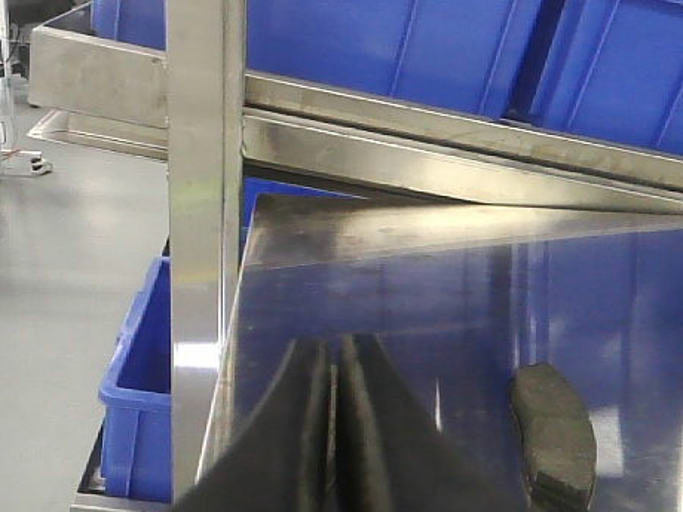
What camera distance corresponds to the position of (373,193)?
67.5 centimetres

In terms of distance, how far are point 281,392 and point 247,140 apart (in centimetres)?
56.0

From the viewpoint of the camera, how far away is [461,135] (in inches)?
27.30

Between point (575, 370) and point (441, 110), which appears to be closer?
point (575, 370)

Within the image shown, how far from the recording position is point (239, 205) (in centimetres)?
66.0

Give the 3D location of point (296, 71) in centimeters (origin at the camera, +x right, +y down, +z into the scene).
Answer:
(-4.8, -19.1, 74.8)

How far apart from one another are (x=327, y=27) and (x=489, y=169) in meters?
0.223

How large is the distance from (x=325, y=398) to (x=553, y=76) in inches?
27.66

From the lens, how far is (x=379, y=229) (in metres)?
0.596

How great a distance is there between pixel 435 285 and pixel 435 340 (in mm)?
73

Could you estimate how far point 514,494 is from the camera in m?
0.341

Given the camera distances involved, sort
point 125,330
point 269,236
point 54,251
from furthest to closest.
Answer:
point 54,251
point 125,330
point 269,236

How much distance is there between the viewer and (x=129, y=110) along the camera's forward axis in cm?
66.0

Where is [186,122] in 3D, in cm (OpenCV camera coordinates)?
(-13.4, -11.5, 62.0)

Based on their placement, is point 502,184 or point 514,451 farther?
point 502,184

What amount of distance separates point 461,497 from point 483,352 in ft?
1.239

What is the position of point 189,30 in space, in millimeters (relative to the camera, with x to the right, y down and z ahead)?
(-125, -185, 589)

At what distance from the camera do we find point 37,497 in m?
1.357

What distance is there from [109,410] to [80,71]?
0.421m

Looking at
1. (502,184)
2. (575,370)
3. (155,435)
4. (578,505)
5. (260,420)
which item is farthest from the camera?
(155,435)

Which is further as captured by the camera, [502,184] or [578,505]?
[502,184]

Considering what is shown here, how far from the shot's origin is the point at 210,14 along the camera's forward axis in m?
0.584

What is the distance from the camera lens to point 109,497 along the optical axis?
3.047 feet
